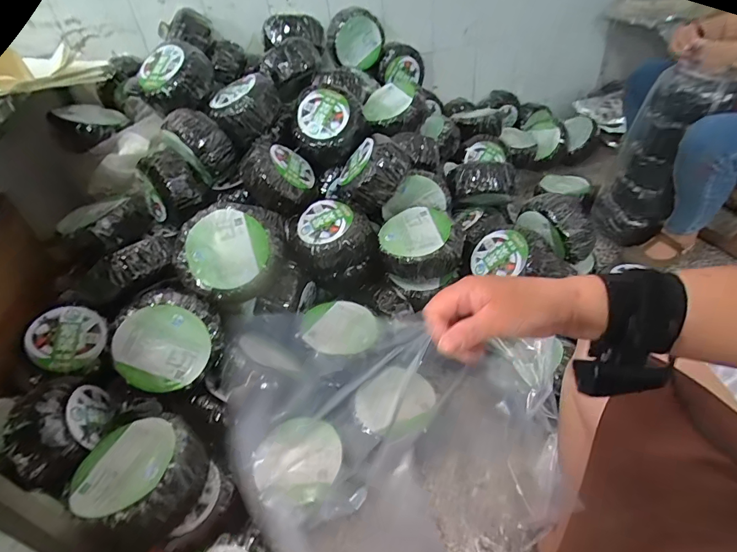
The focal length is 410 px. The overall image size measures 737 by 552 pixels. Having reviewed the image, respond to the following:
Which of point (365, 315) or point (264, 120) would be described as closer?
point (365, 315)

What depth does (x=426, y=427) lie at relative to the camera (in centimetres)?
82.4

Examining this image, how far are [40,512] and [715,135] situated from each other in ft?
4.41

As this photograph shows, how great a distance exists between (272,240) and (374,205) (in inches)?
11.43

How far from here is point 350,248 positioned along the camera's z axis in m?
0.93

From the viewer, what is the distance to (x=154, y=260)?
87.4cm

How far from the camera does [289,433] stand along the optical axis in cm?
77.1

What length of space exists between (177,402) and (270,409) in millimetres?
190

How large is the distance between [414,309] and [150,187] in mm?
705

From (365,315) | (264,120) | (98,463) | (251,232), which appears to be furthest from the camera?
(264,120)

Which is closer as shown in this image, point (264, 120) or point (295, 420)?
point (295, 420)

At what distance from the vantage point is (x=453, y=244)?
0.94 m

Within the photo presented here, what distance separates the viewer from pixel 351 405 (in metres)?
0.82

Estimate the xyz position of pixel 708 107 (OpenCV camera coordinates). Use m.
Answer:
(0.854, -0.423, 1.025)

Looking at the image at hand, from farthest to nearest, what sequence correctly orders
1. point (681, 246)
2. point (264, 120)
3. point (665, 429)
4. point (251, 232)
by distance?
1. point (681, 246)
2. point (264, 120)
3. point (251, 232)
4. point (665, 429)

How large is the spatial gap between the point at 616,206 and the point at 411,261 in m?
0.79

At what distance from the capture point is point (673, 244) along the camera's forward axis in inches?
46.81

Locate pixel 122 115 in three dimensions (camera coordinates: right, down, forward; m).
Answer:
(-0.669, -0.436, 1.118)

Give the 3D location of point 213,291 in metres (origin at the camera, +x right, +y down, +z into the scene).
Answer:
(-0.307, 0.031, 0.816)

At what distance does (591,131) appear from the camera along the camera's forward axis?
164.5 cm

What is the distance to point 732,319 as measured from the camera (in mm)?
330

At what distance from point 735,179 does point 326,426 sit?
1.12 metres

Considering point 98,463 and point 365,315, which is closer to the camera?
point 98,463
